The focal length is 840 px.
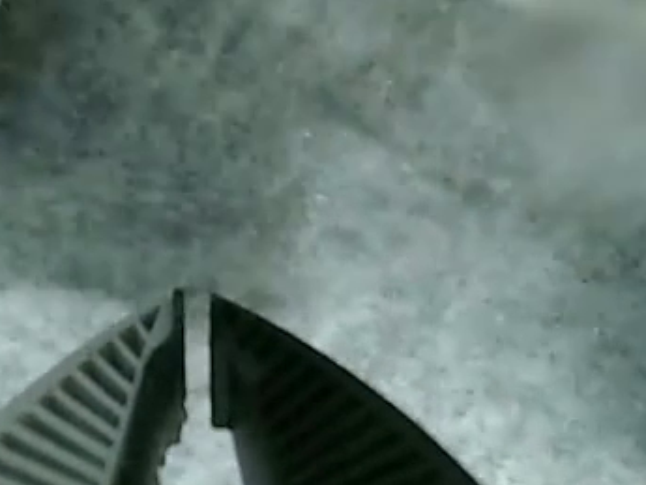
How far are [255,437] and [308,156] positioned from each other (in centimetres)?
3.8

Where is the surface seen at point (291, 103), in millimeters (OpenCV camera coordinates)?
(-4, -18, 111)

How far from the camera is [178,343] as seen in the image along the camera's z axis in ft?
0.375

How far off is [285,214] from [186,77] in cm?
2.4

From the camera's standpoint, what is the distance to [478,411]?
0.472 ft

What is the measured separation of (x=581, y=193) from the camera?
0.127 metres

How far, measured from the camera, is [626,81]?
119 mm

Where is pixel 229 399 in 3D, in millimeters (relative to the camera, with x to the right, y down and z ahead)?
(-12, 21, 113)

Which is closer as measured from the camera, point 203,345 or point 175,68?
point 175,68

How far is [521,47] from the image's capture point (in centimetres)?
11.4

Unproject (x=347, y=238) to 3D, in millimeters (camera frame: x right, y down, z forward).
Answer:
(4, -1, 123)

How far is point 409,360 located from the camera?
0.136 metres

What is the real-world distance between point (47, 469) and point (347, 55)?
0.201 feet

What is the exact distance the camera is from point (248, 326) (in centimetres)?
11.4

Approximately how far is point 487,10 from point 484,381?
6.1 centimetres

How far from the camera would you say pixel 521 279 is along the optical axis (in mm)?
132

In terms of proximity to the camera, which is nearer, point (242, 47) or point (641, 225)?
point (242, 47)

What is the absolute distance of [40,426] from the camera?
0.312ft

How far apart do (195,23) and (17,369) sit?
0.058m

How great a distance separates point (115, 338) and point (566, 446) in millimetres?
84
